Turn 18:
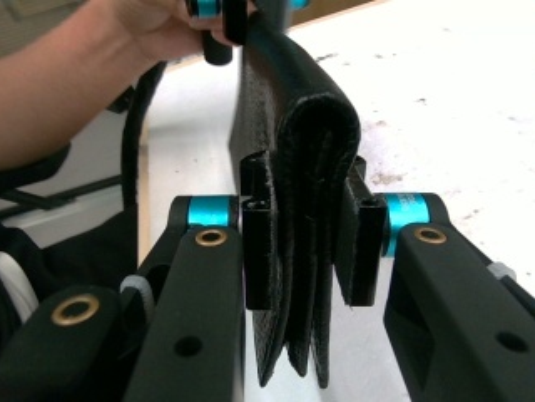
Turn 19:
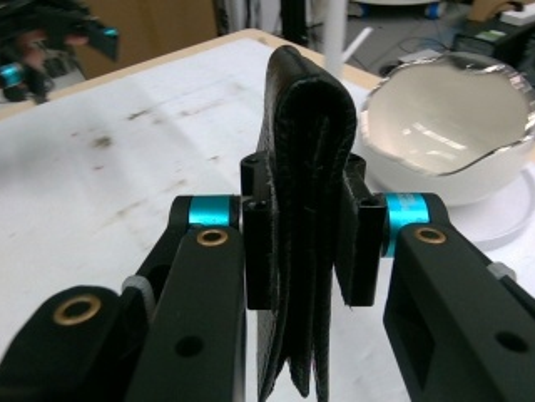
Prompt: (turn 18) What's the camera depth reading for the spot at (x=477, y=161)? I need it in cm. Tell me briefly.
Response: 25.2 cm.

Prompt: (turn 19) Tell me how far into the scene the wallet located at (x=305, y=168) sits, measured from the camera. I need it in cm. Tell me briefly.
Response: Somewhere near 9.1 cm.

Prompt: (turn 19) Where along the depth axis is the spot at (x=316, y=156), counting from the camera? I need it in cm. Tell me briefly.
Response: 9.0 cm or so.

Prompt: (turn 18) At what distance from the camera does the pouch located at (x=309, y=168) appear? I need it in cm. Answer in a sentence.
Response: I'd say 9.1 cm.

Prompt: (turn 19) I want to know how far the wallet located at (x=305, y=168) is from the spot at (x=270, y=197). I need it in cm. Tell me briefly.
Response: Around 1.1 cm.

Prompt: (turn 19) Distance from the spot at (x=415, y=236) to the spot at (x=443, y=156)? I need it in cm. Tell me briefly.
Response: About 27.3 cm, straight-line.

